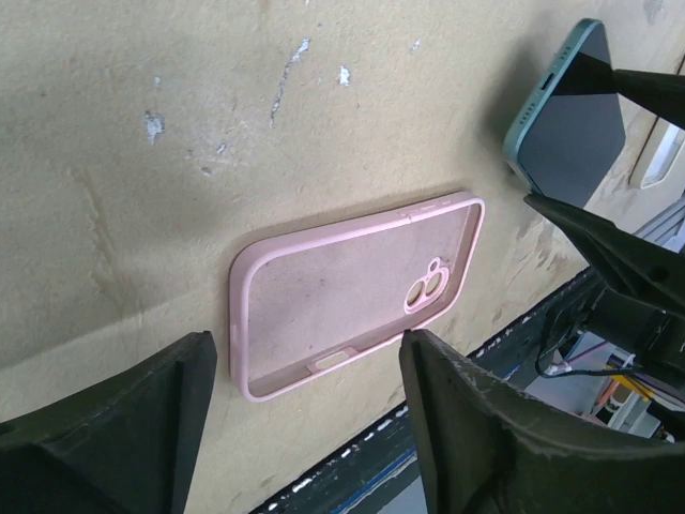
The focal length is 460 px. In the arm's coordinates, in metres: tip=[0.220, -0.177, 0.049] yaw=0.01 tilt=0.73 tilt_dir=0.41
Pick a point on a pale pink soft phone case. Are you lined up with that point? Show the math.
Pale pink soft phone case: pixel (345, 283)
Going straight down, the gripper lands at: (252, 288)
Gap right in the image ≈ 0.052 m
Gap up in the image ≈ -0.026 m
Image right, in the arm's axes = (cos(yaw), sin(yaw)) = (cos(0.01), sin(0.01)) = (1.000, 0.010)
Image up, in the arm's axes = (-sin(yaw), cos(yaw)) = (-0.010, 1.000)
Move = gap right · image right + gap up · image up = 0.052 · (1.000, 0.010) + (-0.026) · (-0.010, 1.000) = (0.052, -0.025) m
New position = tip + move = (0.220, -0.177) + (0.052, -0.025) = (0.272, -0.202) m
Distance to move = √(0.052² + (-0.025)²) = 0.058 m
Lined up (within 0.02 m)? 0.058 ≥ 0.02, so no
